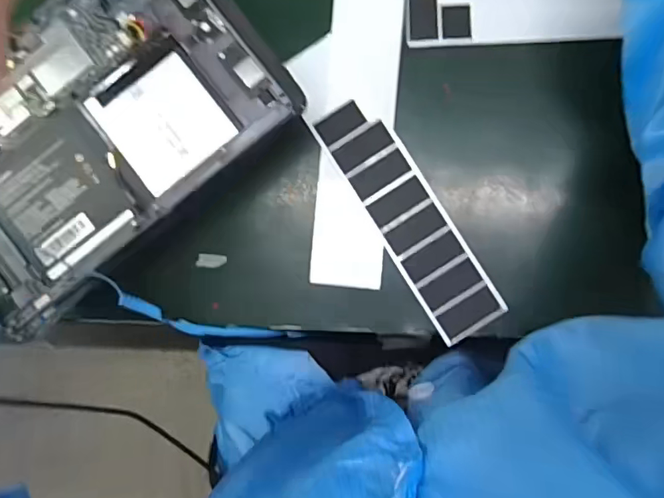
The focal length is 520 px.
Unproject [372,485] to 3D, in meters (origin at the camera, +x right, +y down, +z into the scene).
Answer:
(0.020, 0.120, 0.262)

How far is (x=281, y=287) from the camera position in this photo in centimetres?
43.4

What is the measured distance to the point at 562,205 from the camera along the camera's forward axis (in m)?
0.420

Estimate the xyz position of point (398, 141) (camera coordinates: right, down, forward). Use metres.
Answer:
(0.055, -0.089, 0.427)

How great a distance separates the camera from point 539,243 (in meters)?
0.421

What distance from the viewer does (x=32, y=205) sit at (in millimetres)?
360

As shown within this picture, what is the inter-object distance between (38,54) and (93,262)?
0.501 feet

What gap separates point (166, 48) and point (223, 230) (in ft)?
0.489

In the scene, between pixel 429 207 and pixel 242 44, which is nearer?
pixel 242 44

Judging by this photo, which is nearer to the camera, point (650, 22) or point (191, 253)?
point (650, 22)

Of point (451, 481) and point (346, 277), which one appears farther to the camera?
point (346, 277)

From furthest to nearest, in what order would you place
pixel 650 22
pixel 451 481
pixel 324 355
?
pixel 324 355
pixel 650 22
pixel 451 481

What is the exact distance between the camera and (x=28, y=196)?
0.360 m

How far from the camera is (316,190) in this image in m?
0.431

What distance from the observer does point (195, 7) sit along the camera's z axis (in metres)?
0.358

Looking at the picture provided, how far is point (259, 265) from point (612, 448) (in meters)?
0.288

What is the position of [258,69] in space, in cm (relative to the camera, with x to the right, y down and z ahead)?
(-5.0, -12.4, 35.5)

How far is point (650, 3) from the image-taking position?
0.326 m

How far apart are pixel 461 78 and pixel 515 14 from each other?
65 mm

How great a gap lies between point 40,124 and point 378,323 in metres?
0.292

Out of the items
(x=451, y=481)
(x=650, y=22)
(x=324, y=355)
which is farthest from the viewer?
(x=324, y=355)

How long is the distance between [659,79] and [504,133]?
11.5 centimetres

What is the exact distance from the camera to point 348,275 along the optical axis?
42.5cm
